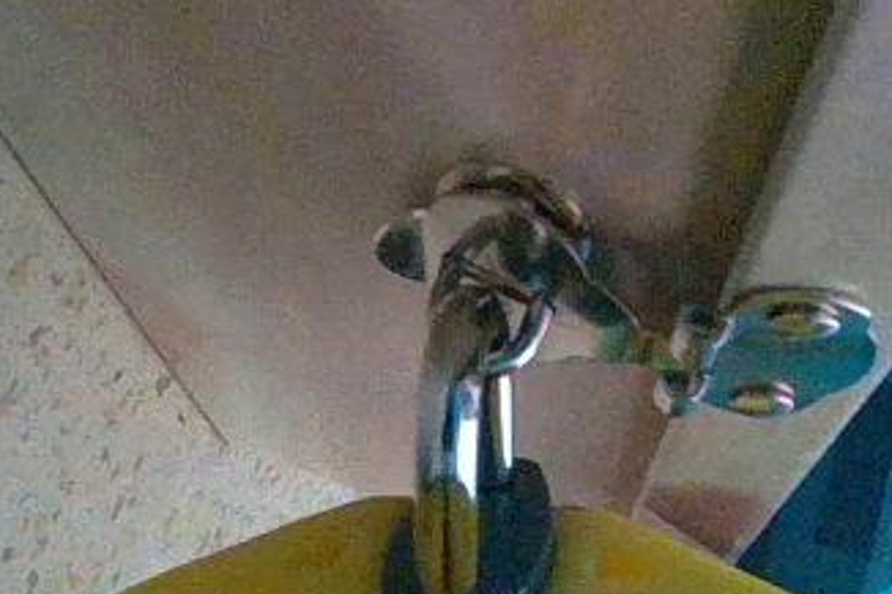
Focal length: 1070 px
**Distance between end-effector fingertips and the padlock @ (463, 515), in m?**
Right now, the padlock @ (463, 515) is 0.023 m from the gripper tips.

